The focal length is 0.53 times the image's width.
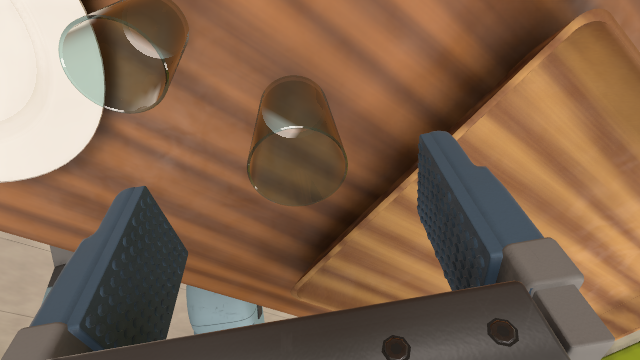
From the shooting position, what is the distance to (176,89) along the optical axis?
312 mm

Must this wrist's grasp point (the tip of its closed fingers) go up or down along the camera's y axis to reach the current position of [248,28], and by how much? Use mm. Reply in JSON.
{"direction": "up", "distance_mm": 131}

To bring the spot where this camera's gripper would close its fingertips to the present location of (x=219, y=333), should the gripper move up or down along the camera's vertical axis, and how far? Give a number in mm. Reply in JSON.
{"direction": "down", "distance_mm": 22}

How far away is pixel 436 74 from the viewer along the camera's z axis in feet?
1.066

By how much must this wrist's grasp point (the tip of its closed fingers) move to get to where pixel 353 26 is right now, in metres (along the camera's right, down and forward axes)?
(0.039, -0.136, 0.161)

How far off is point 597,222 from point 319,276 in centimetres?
38.5

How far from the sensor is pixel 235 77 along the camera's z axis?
0.310 metres

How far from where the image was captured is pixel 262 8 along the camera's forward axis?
0.276 metres

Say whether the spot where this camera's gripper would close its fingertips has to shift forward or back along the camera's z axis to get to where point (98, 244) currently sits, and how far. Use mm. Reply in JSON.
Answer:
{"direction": "back", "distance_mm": 31}

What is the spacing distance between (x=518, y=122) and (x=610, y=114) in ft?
0.311

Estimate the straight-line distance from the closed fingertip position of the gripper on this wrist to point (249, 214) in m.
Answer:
0.297

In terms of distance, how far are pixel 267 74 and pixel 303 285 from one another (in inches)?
10.76

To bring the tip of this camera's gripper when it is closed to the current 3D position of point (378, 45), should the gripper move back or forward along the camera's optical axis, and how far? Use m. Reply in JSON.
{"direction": "forward", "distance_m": 0.172}

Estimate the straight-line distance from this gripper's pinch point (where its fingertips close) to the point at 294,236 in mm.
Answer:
325

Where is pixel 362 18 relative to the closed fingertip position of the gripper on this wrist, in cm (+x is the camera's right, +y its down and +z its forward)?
(4.6, -14.1, 15.7)

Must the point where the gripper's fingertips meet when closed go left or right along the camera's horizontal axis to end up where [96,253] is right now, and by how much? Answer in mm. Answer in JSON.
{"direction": "left", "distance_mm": 52}

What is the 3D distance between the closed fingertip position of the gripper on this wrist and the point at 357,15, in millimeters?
215

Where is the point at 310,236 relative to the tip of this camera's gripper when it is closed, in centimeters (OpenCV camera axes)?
(-0.2, 6.6, 32.0)

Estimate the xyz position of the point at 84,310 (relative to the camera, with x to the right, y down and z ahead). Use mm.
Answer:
(-57, 31, 84)

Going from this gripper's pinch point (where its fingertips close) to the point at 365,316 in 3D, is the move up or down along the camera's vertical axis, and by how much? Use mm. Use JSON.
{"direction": "down", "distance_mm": 18}
